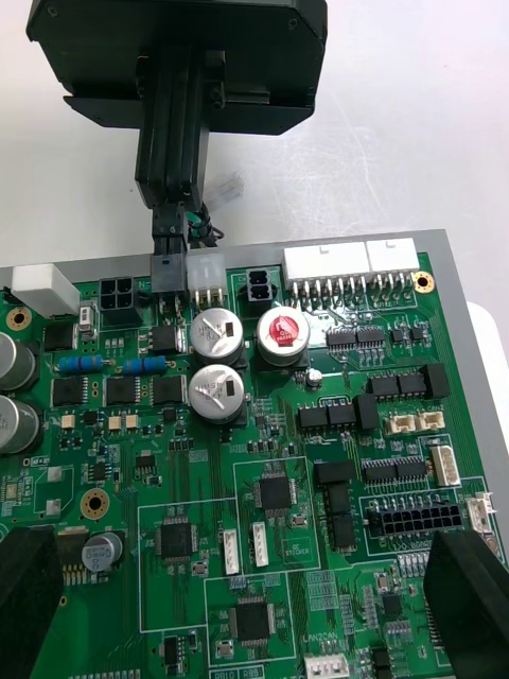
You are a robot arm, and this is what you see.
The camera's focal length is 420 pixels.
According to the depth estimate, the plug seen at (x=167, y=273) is 148 mm from the camera.
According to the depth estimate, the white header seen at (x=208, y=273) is 152 mm from the camera.
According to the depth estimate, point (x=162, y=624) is 126 mm from the camera.
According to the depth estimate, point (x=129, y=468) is 140 mm from the camera.
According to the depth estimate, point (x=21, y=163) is 364 mm from the camera.
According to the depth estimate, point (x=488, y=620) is 70 mm from the camera.
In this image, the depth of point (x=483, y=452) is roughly 140 mm.
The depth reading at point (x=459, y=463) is 139 mm.
